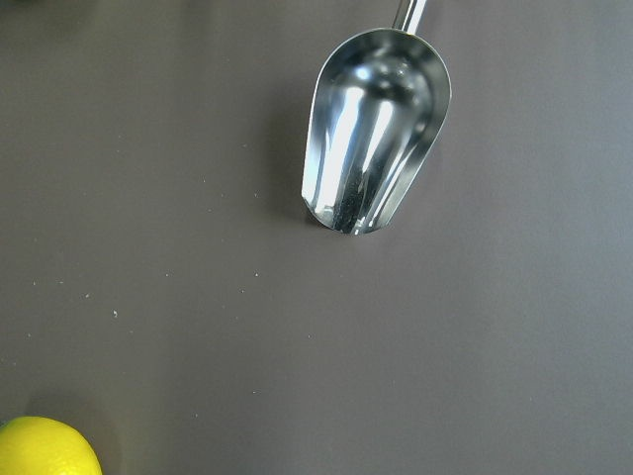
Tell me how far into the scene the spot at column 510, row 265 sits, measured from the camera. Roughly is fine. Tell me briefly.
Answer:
The range from the camera to the spot at column 510, row 265 is 344 mm.
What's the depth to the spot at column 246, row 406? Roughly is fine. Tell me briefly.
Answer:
From the viewpoint of this photo, the spot at column 246, row 406 is 337 mm away.
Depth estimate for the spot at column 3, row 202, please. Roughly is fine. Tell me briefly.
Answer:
The distance between the lens and the spot at column 3, row 202 is 374 mm.
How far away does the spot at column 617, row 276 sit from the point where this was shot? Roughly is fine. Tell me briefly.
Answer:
From the viewpoint of this photo, the spot at column 617, row 276 is 338 mm away.
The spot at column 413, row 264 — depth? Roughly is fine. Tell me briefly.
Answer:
From the viewpoint of this photo, the spot at column 413, row 264 is 348 mm away.
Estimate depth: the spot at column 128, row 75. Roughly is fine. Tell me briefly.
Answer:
In this image, the depth of the spot at column 128, row 75 is roughly 387 mm.
